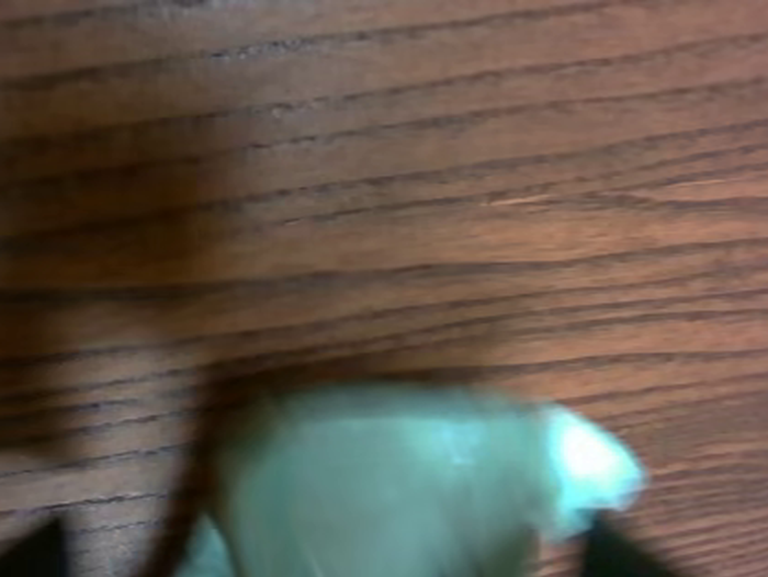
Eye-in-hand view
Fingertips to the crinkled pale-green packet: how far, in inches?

1.0 inches.

